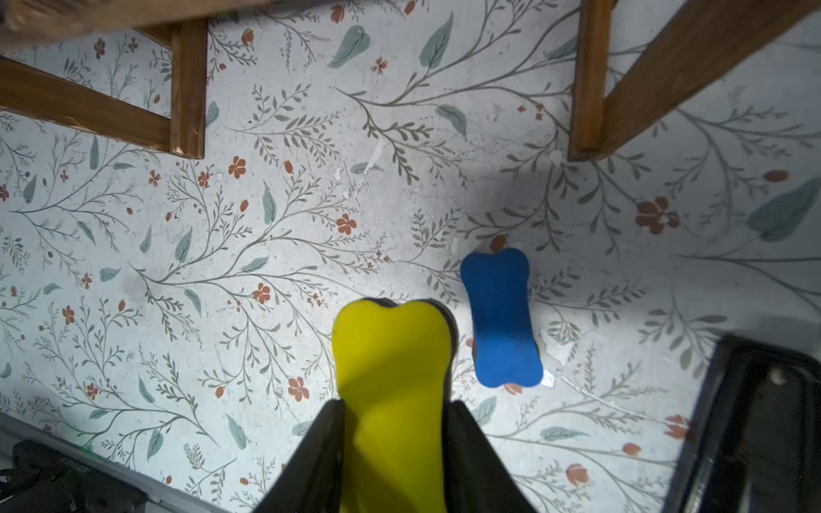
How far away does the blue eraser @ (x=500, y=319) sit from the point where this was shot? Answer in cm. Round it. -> Maybe 16 cm.
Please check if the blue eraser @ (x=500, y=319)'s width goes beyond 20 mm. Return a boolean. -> True
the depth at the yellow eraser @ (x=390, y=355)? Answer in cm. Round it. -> 9 cm.
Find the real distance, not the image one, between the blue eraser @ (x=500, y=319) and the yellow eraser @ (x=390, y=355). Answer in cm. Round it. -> Roughly 9 cm.
